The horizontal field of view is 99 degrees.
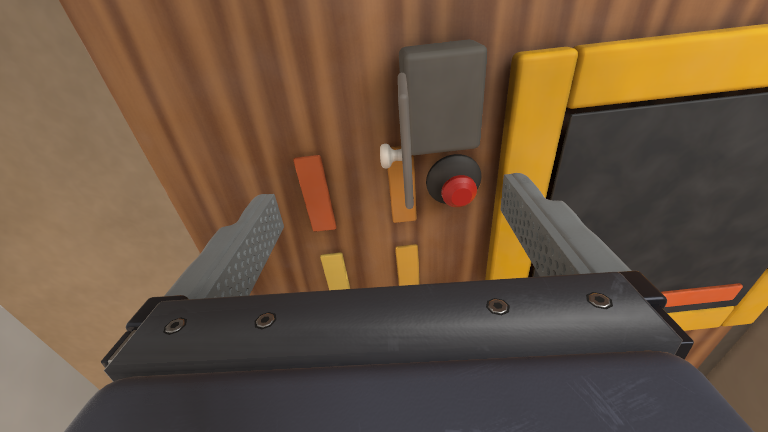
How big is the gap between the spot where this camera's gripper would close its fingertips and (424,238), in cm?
27.3

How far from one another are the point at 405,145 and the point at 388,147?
0.040 ft

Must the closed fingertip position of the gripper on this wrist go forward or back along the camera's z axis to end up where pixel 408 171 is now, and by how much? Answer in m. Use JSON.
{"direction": "forward", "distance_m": 0.050}

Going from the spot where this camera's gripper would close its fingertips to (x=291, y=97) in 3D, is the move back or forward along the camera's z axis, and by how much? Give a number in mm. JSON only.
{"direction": "forward", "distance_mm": 154}

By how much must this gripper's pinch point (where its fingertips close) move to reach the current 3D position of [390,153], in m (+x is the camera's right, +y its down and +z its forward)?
(0.002, -0.033, 0.046)

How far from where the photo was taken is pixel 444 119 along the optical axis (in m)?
0.293

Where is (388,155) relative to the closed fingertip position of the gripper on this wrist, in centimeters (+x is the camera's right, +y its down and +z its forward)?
(0.1, -3.1, 4.4)

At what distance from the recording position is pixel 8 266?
1321mm

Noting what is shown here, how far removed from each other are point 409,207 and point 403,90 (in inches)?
3.06

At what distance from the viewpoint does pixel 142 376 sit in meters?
0.065

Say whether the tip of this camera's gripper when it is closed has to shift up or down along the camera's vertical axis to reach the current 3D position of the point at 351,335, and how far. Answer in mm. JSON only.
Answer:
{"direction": "down", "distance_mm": 31}

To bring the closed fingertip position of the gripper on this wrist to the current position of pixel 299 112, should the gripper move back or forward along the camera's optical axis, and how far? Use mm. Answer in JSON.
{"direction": "forward", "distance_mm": 163}

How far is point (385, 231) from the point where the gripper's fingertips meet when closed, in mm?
256

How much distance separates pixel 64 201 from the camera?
1.168 meters

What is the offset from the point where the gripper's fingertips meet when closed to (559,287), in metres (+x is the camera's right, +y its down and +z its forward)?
(0.036, 0.023, -0.092)

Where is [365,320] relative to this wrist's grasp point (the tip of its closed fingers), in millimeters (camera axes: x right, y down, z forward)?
(-6, 29, -94)

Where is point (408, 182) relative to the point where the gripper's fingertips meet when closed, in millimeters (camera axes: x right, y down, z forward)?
(14, -15, 55)

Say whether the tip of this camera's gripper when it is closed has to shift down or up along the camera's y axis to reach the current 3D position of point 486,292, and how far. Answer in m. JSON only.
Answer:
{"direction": "down", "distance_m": 0.024}

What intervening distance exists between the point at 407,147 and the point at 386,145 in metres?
0.015

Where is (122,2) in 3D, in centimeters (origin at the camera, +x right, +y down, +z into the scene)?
(-21.4, -17.5, 26.8)
